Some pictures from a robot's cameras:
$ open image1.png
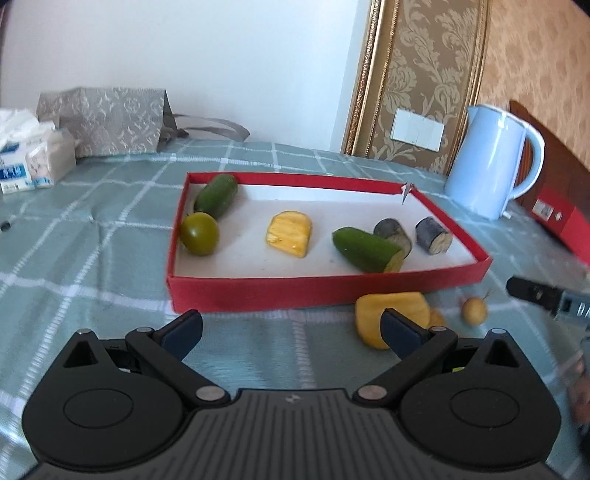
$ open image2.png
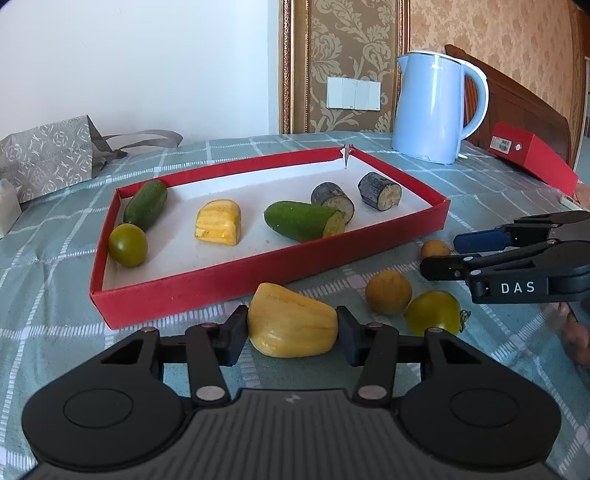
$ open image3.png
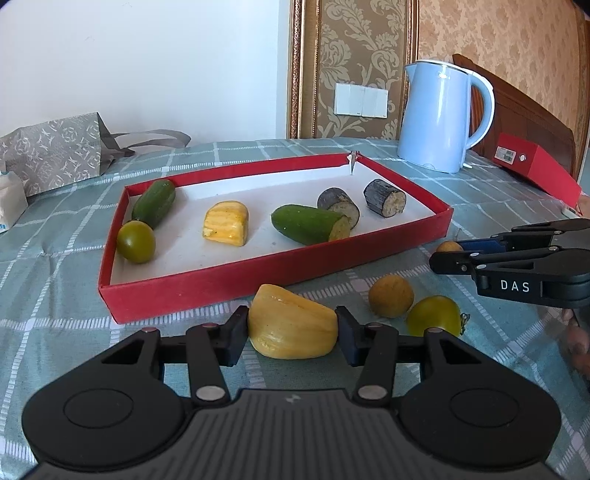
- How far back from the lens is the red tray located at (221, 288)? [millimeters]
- 171 mm
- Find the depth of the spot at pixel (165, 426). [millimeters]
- 45 mm
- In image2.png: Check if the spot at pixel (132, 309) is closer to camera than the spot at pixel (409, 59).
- Yes
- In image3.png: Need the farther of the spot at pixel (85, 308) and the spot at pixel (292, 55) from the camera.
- The spot at pixel (292, 55)
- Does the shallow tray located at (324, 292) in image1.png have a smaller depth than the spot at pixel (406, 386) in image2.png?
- No
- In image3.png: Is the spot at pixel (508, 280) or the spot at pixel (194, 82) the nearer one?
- The spot at pixel (508, 280)
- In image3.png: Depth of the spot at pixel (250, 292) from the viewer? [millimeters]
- 184 mm
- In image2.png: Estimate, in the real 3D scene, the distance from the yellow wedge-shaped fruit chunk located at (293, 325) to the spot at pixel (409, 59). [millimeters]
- 567 mm
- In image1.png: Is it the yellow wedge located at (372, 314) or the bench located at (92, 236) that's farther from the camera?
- The bench
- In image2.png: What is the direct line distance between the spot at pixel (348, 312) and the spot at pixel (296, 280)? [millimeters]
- 76 mm
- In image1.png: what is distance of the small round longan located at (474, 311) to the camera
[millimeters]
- 203 mm
